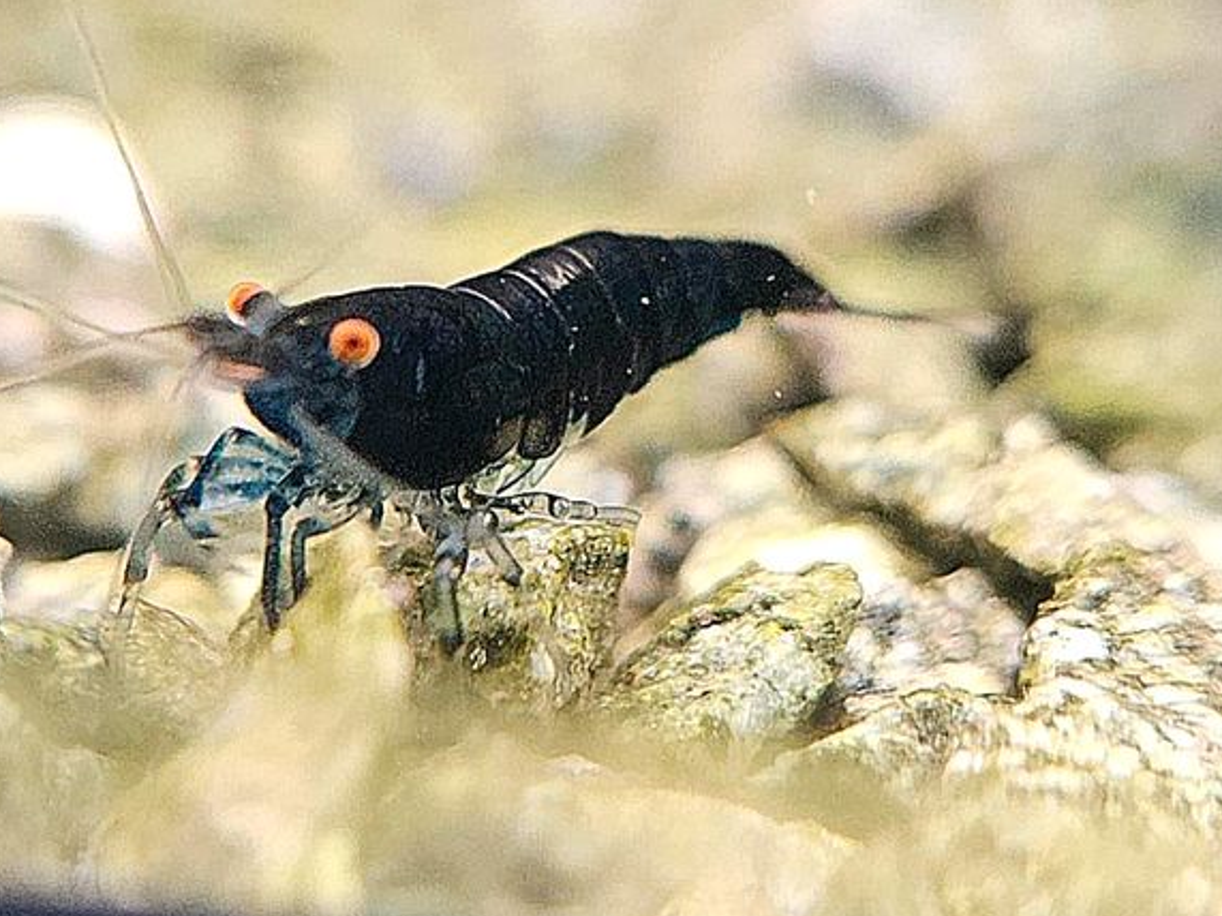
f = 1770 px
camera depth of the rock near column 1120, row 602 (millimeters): 39
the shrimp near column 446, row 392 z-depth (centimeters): 4
